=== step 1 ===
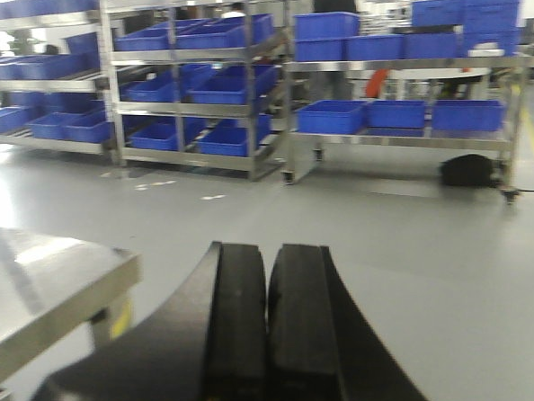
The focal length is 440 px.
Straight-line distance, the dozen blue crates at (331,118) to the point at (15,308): 2.63 metres.
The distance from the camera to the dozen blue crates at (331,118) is 2.91 metres.
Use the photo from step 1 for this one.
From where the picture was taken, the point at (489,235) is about 2.20 metres away.
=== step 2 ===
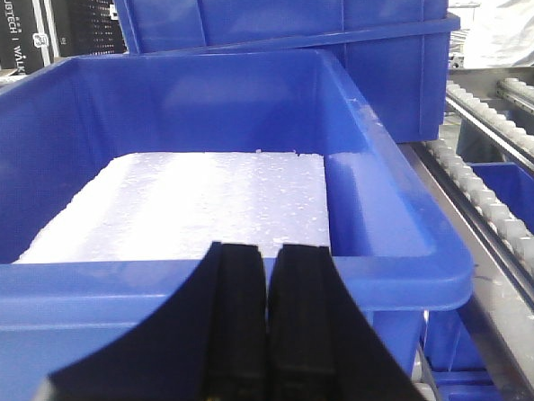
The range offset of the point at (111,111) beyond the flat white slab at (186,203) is 0.19 metres.
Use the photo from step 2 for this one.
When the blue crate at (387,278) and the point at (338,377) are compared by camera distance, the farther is the blue crate at (387,278).
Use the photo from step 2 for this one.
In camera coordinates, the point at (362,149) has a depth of 0.30 metres.
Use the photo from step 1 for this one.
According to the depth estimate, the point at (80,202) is 2.92 metres from the camera.
